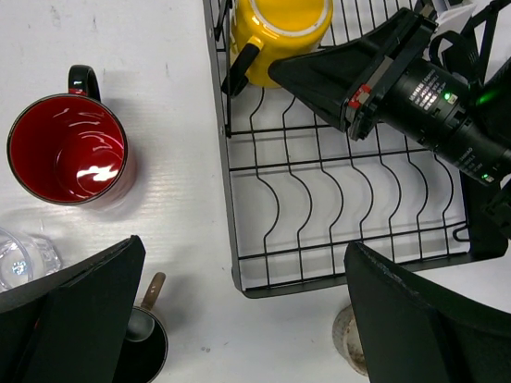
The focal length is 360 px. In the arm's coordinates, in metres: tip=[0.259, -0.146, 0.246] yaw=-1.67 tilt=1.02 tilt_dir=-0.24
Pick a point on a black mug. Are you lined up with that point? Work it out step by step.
Black mug: pixel (140, 352)
Going straight down, the gripper lands at: (203, 247)
Offset right in the picture: about -0.056 m
Offset up in the picture: about -0.094 m
Picture right, in the arm's axes = (cos(yaw), sin(yaw)) = (cos(-1.67), sin(-1.67)) = (-0.099, -0.995)
Picture up, in the arm's axes = (-sin(yaw), cos(yaw)) = (0.995, -0.099)
Move = offset right * picture right + offset up * picture up = -0.056 * (-0.099, -0.995) + (-0.094) * (0.995, -0.099) = (-0.088, 0.065) m
New position = tip + move = (0.259, -0.146) + (-0.088, 0.065) = (0.171, -0.081) m
Length of the move = sqrt((-0.088)^2 + 0.065^2) = 0.109 m
Lined up (within 0.02 m)? 0.109 >= 0.02, so no
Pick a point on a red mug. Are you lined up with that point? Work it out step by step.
Red mug: pixel (68, 149)
Going straight down, the gripper lands at: (203, 247)
Offset right in the picture: about -0.136 m
Offset up in the picture: about 0.095 m
Picture right, in the arm's axes = (cos(yaw), sin(yaw)) = (cos(-1.67), sin(-1.67)) = (-0.099, -0.995)
Picture up, in the arm's axes = (-sin(yaw), cos(yaw)) = (0.995, -0.099)
Move = offset right * picture right + offset up * picture up = -0.136 * (-0.099, -0.995) + 0.095 * (0.995, -0.099) = (0.108, 0.126) m
New position = tip + move = (0.259, -0.146) + (0.108, 0.126) = (0.367, -0.020) m
Length of the move = sqrt(0.108^2 + 0.126^2) = 0.166 m
Lined up (within 0.02 m)? 0.166 >= 0.02, so no
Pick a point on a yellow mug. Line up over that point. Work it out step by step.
Yellow mug: pixel (282, 22)
Going straight down, the gripper lands at: (203, 247)
Offset right in the picture: about 0.054 m
Offset up in the picture: about 0.191 m
Picture right, in the arm's axes = (cos(yaw), sin(yaw)) = (cos(-1.67), sin(-1.67)) = (-0.099, -0.995)
Picture up, in the arm's axes = (-sin(yaw), cos(yaw)) = (0.995, -0.099)
Move = offset right * picture right + offset up * picture up = 0.054 * (-0.099, -0.995) + 0.191 * (0.995, -0.099) = (0.185, -0.073) m
New position = tip + move = (0.259, -0.146) + (0.185, -0.073) = (0.444, -0.219) m
Length of the move = sqrt(0.185^2 + (-0.073)^2) = 0.199 m
Already lined up (within 0.02 m)? 0.199 >= 0.02, so no
